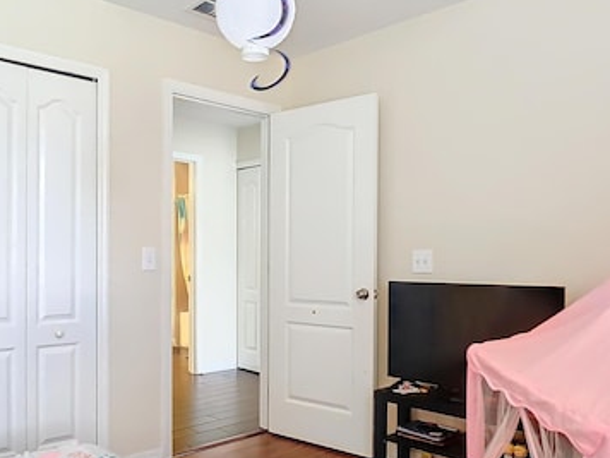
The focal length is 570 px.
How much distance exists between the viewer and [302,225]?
12.4 feet

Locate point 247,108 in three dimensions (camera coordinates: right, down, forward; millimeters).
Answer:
(-396, -801, 3885)

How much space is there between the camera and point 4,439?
2.68 metres

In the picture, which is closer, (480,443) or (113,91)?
(480,443)

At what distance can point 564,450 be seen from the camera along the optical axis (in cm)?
180

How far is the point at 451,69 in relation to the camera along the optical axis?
3335 mm

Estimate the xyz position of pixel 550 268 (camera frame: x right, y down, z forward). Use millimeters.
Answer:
(1215, 203, 2932)

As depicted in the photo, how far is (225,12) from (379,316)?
2359mm

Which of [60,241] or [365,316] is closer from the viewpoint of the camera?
[60,241]

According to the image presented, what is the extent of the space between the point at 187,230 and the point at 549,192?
4.37 m

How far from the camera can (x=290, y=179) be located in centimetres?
384

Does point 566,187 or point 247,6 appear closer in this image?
point 247,6

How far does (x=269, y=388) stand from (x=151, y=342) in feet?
3.40

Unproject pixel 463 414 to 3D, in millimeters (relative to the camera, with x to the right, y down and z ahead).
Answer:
(778, 920, 2844)

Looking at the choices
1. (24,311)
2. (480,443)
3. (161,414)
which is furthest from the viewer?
(161,414)

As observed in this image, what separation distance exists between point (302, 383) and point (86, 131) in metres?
2.05

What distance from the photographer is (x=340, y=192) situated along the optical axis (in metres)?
3.60

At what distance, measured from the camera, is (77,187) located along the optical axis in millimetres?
3010

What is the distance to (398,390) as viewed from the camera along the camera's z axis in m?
3.20

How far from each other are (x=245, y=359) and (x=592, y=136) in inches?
167

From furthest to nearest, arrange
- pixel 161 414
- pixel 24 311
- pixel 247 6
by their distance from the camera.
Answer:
pixel 161 414 > pixel 24 311 > pixel 247 6

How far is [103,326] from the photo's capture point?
10.1 ft

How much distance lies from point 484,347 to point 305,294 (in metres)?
1.83
